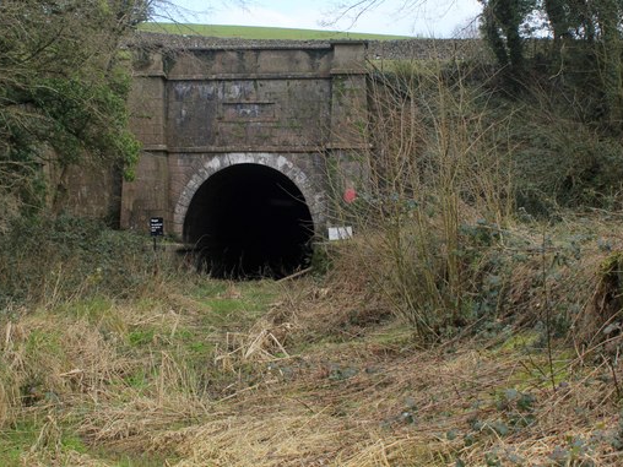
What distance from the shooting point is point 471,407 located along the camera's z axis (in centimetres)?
543

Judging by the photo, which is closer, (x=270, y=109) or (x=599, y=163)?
(x=599, y=163)

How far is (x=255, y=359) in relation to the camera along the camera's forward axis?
826 cm

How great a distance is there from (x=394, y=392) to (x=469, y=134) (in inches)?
126

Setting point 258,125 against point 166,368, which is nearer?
point 166,368

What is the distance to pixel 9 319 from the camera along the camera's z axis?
8682 mm

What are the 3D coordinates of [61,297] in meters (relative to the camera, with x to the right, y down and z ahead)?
(-3.24, 0.83, 10.80)

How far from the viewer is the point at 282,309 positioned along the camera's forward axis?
11.2 m

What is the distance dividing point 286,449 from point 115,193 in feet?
53.5

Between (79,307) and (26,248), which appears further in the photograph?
(26,248)

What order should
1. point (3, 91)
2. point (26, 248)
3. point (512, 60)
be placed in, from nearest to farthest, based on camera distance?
point (3, 91), point (26, 248), point (512, 60)

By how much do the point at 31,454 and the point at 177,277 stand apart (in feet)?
31.3

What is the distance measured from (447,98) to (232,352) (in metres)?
3.35

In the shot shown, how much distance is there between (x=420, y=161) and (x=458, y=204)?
0.65 metres

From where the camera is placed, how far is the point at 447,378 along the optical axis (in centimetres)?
622

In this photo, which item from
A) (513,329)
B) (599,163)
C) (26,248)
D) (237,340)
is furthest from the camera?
(599,163)

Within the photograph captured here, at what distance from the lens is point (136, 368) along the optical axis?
313 inches

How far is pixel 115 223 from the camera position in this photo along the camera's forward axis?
20504 millimetres

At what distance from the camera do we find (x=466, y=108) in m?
8.44

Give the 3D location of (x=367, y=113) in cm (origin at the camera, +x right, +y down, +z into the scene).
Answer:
(66, -142, 976)

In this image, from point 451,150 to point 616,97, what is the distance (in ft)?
35.5

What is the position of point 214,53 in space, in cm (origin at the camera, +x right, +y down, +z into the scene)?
(-241, -445, 2048)

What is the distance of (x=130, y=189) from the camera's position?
20.2 meters
